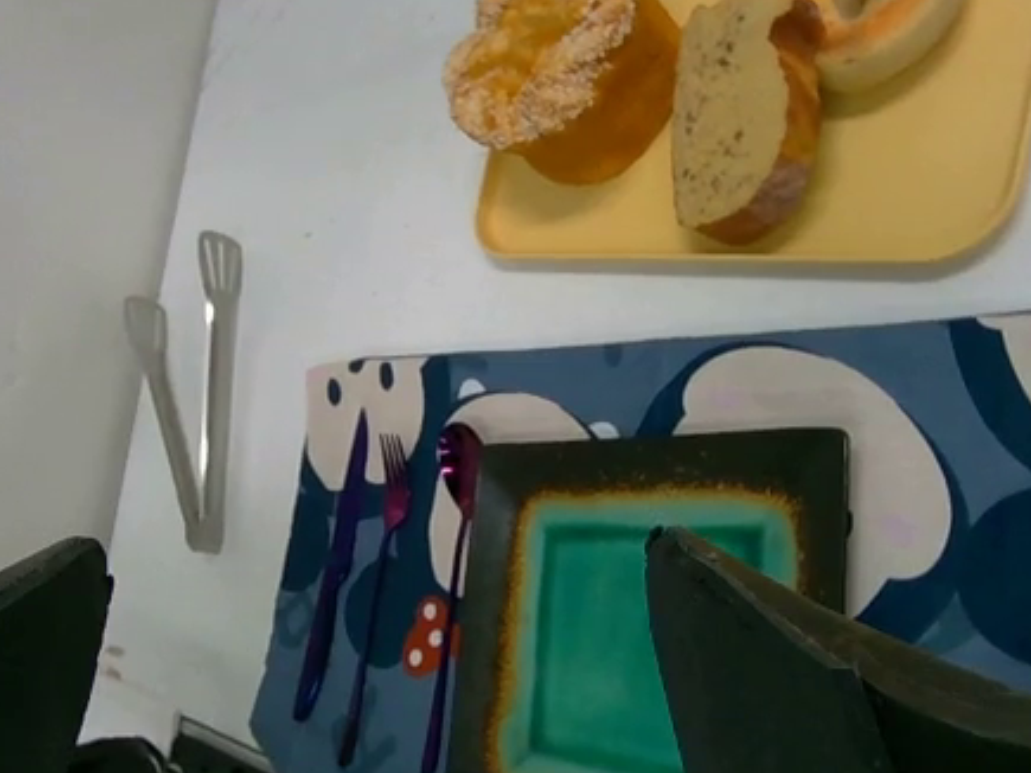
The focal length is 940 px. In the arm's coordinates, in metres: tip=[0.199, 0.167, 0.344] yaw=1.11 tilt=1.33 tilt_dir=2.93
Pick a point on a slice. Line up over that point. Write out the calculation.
Slice: at (747, 79)
Spot straight below the gripper: (983, 671)
Error right in the image ≈ -0.029 m
Error up in the image ≈ 0.265 m
Image right, in the arm's axes = (cos(yaw), sin(yaw)) = (cos(1.11), sin(1.11)) = (0.445, 0.896)
Image up, in the arm's axes = (-sin(yaw), cos(yaw)) = (-0.896, 0.445)
Move = error right × image right + error up × image up = -0.029 × (0.445, 0.896) + 0.265 × (-0.896, 0.445) = (-0.250, 0.092) m
Target = tip + move = (0.199, 0.167) + (-0.250, 0.092) = (-0.051, 0.259) m
Distance to move = √((-0.250)² + 0.092²) = 0.266 m
Lined up already (within 0.02 m)? 0.266 ≥ 0.02, so no
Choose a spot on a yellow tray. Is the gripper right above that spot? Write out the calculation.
Yellow tray: at (920, 164)
Spot straight below the gripper: (983, 671)
Error right in the image ≈ 0.021 m, after correcting for the viewing angle (in raw pixels, the point is left of the landing spot)
Error up in the image ≈ 0.219 m
Image right, in the arm's axes = (cos(yaw), sin(yaw)) = (cos(1.11), sin(1.11)) = (0.445, 0.896)
Image up, in the arm's axes = (-sin(yaw), cos(yaw)) = (-0.896, 0.445)
Move = error right × image right + error up × image up = 0.021 × (0.445, 0.896) + 0.219 × (-0.896, 0.445) = (-0.187, 0.116) m
Target = tip + move = (0.199, 0.167) + (-0.187, 0.116) = (0.012, 0.283) m
Distance to move = √((-0.187)² + 0.116²) = 0.220 m
Lined up (within 0.02 m)? 0.220 ≥ 0.02, so no
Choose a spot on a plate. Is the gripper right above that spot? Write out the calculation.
Plate: at (562, 767)
Spot straight below the gripper: (983, 671)
Error right in the image ≈ -0.194 m
Error up in the image ≈ -0.032 m
Image right, in the arm's axes = (cos(yaw), sin(yaw)) = (cos(1.11), sin(1.11)) = (0.445, 0.896)
Image up, in the arm's axes = (-sin(yaw), cos(yaw)) = (-0.896, 0.445)
Move = error right × image right + error up × image up = -0.194 × (0.445, 0.896) + (-0.032) × (-0.896, 0.445) = (-0.058, -0.188) m
Target = tip + move = (0.199, 0.167) + (-0.058, -0.188) = (0.141, -0.021) m
Distance to move = √((-0.058)² + (-0.188)²) = 0.197 m
Lined up (within 0.02 m)? 0.197 ≥ 0.02, so no
